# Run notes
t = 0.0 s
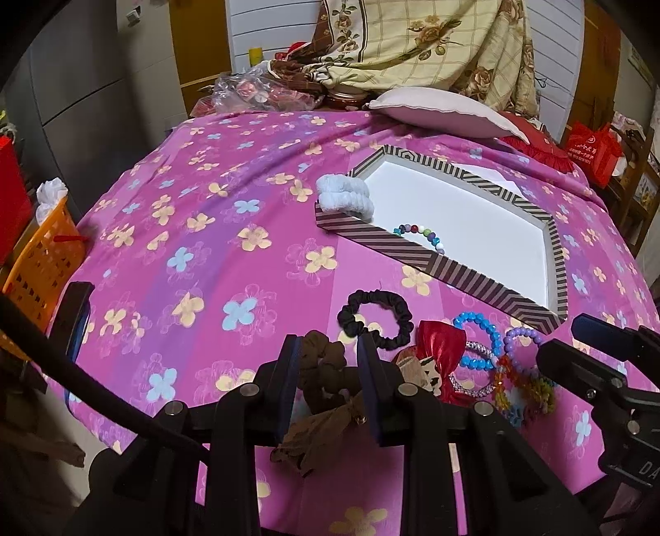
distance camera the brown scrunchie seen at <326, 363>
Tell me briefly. Depth: 191mm.
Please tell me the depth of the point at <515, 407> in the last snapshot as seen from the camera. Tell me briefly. Somewhere near 173mm.
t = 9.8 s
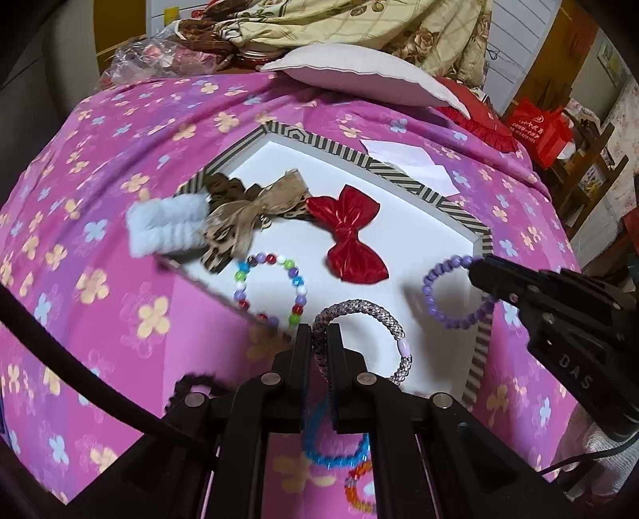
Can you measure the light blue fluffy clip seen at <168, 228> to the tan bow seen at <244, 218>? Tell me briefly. 66mm or so.
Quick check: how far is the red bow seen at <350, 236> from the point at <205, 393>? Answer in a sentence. It comes to 190mm.
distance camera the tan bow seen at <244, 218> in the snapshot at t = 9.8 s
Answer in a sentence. That's 202mm.
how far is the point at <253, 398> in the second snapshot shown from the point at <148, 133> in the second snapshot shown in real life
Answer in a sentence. My estimate is 418mm.
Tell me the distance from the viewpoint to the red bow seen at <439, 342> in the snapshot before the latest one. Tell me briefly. 199mm.
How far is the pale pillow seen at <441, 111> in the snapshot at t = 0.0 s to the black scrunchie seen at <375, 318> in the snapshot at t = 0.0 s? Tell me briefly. Roughly 505mm in a straight line.
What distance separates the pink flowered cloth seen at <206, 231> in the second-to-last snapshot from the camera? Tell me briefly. Looks like 320mm.
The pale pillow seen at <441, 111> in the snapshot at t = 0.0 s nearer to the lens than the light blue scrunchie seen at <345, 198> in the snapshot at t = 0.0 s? No.
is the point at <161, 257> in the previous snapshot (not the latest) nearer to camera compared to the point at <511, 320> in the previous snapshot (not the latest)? No.
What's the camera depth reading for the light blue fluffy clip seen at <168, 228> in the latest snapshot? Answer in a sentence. The camera is 162mm from the light blue fluffy clip seen at <168, 228> in the latest snapshot.
